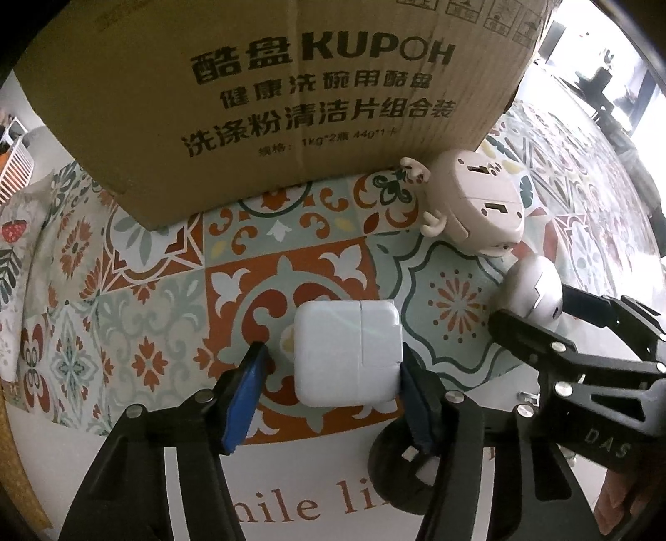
Q: Gust hitting the brown cardboard box near (192,106) on its centre-facing side: would it move right or left in the photo?
A: left
Q: If the robot was trying to centre the brown cardboard box near (192,106), did its aim overshoot to the left?
A: no
